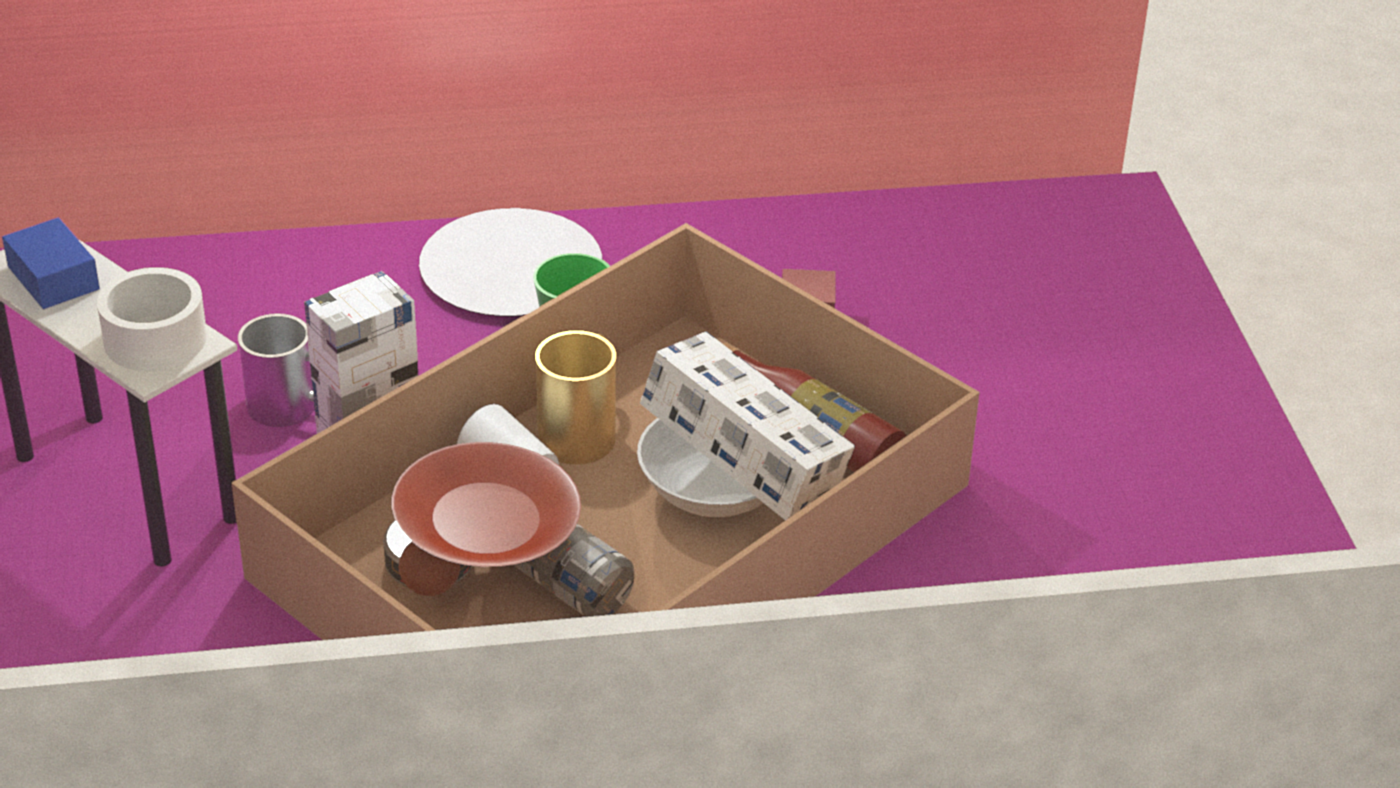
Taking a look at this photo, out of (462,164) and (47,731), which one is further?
(462,164)

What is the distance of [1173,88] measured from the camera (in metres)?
4.818

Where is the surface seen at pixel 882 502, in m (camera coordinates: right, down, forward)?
(0.175, 0.104, 2.333)

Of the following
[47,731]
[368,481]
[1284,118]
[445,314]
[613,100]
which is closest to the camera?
[47,731]

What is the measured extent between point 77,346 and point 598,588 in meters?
0.526

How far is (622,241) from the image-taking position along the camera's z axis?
2.767 metres

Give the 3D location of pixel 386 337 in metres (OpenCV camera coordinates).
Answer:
(-0.306, -0.055, 2.381)

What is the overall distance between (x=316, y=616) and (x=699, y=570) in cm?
36.7

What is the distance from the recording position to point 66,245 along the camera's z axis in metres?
2.290

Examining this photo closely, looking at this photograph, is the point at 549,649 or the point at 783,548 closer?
the point at 549,649

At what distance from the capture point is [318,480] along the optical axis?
7.634 ft

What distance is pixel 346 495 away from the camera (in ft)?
7.770

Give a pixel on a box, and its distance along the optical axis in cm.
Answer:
(359, 346), 236.5 cm

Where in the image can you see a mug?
(576, 396)

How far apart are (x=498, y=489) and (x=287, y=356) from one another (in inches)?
11.55

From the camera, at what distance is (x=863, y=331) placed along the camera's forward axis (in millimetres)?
2450

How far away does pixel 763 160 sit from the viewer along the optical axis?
9.778ft

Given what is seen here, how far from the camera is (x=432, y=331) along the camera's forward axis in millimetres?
2628

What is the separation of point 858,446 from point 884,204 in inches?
19.87
